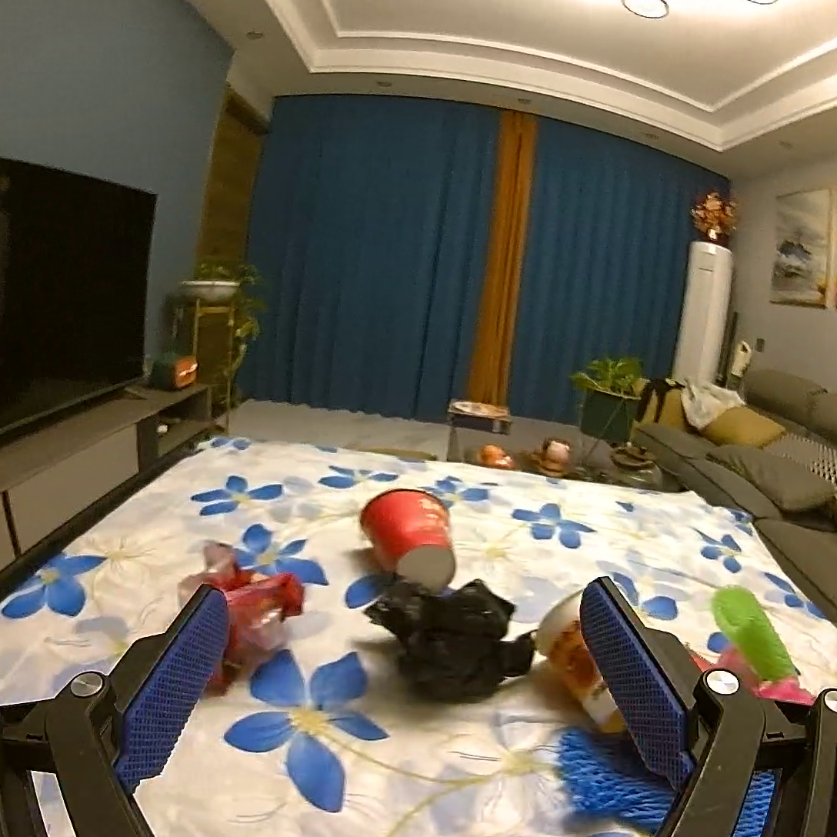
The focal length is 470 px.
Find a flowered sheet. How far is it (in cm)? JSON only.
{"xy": [348, 825], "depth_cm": 16.8}
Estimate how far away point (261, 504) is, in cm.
47.1
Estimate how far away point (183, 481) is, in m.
0.493
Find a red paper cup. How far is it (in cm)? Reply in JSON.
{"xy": [404, 525], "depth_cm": 36.1}
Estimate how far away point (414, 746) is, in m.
0.219
